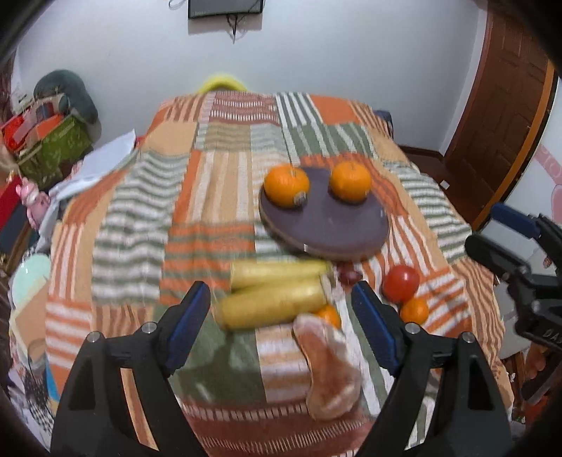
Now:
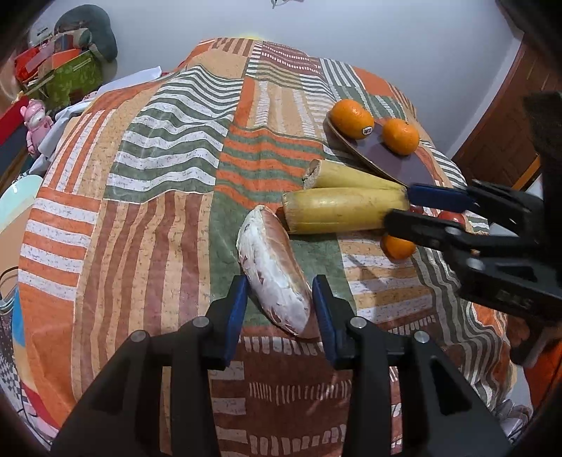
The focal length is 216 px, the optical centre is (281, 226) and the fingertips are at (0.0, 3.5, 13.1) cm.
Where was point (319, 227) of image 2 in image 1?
[239, 325]
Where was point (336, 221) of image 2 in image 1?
[253, 320]
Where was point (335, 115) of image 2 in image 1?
[266, 190]
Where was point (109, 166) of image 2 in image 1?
[90, 277]
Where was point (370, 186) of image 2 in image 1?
[283, 279]
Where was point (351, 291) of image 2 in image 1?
[261, 375]
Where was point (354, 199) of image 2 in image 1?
[266, 301]
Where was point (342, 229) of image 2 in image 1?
[260, 323]
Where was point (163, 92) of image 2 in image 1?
[116, 200]
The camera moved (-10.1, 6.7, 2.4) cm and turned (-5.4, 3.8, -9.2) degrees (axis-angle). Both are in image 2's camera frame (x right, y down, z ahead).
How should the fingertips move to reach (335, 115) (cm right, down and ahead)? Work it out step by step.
Match in image 1: (266, 190)
Lens distortion: too large to triangulate
Depth by eye ≈ 25.5 cm
Right of the camera ≈ 7.2 cm
Down from the camera ≈ -14.8 cm
From the fingertips = (right, down, depth) - fingertips = (7.2, -14.8, 25.5) - (0.0, 3.5, 13.1) = (7.2, -18.3, 12.4) cm
Between the fingers? no
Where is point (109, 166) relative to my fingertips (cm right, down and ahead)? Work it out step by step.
Match in image 1: (90, 277)
Lens distortion: too large to triangulate
Depth by eye ≈ 15.5 cm
Right of the camera ≈ -16.8 cm
Down from the camera ≈ -5.9 cm
From the fingertips = (right, down, depth) - fingertips = (-16.8, -5.9, 15.5) - (0.0, 3.5, 13.1) = (-16.8, -9.4, 2.4) cm
Between the fingers? no
